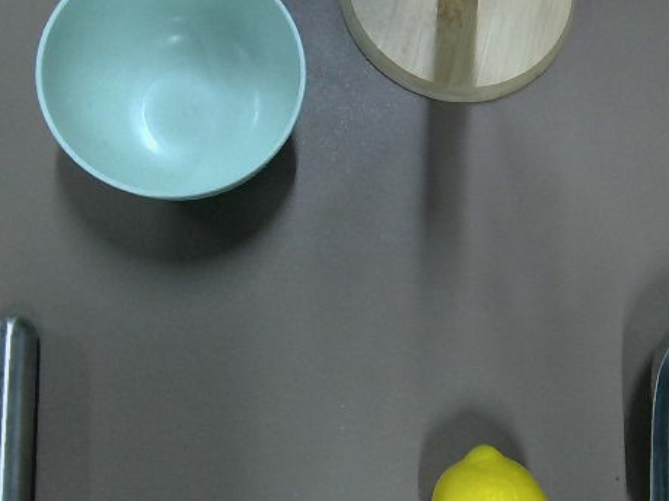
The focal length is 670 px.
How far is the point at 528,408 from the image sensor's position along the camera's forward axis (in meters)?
0.384

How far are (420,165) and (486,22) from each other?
0.098 meters

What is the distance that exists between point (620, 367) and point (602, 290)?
0.047 meters

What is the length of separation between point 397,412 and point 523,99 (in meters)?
0.208

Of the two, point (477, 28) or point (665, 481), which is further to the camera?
point (477, 28)

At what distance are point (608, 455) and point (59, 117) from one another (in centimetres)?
35.3

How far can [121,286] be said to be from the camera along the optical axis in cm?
38.7

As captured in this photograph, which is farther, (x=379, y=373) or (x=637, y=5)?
(x=637, y=5)

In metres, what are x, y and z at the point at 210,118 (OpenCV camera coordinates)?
(-0.071, -0.076, 0.399)

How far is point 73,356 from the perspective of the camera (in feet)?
1.244

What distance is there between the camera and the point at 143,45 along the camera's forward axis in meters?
0.392

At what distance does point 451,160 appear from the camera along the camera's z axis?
0.409 metres

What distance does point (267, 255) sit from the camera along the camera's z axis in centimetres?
39.4

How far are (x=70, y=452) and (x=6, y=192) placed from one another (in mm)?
150

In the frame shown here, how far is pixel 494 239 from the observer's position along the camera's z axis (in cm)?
40.2

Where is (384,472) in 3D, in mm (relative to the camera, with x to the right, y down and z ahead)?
(28, 125, 375)

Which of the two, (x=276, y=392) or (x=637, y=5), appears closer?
(x=276, y=392)

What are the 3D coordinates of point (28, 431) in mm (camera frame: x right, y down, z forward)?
(-159, 95, 358)

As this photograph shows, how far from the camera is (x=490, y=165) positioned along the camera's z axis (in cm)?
41.0

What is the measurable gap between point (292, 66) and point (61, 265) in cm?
17.0

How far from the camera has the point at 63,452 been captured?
0.369m
